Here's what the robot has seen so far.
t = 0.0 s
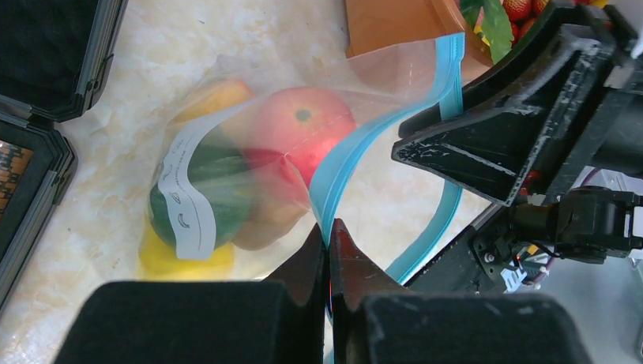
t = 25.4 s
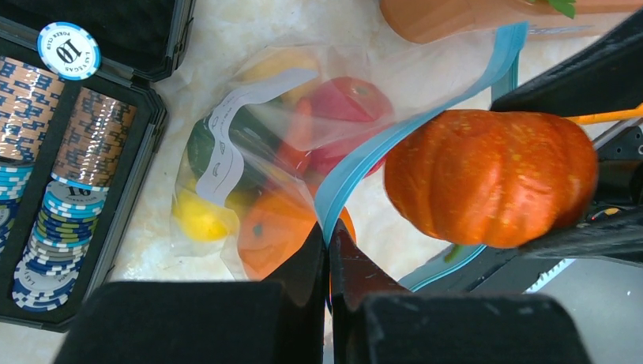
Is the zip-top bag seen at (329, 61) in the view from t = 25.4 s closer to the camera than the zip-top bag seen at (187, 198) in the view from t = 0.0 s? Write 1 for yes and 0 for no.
0

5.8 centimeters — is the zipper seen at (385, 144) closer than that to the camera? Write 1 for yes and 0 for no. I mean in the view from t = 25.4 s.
0

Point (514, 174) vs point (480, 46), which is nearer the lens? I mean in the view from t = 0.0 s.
Point (514, 174).

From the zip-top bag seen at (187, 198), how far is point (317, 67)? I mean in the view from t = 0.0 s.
Around 23.4 centimeters.

